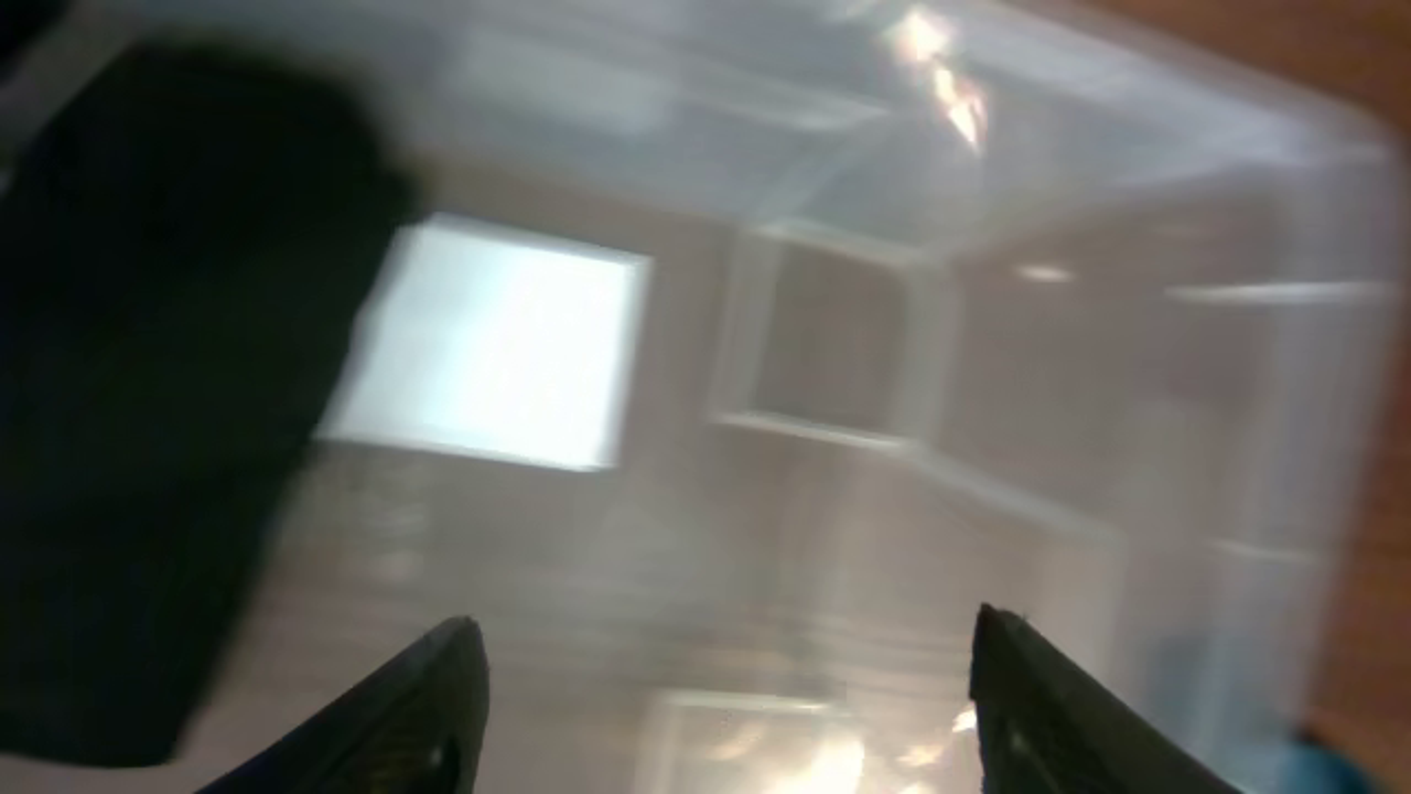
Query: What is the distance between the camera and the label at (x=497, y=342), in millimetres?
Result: It's 242 millimetres away.
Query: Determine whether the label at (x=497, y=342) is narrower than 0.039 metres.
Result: no
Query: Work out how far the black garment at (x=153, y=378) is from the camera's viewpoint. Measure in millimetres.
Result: The black garment at (x=153, y=378) sits about 218 millimetres away.
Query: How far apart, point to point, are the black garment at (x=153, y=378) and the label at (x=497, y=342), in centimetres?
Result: Best guess: 10.3 centimetres.
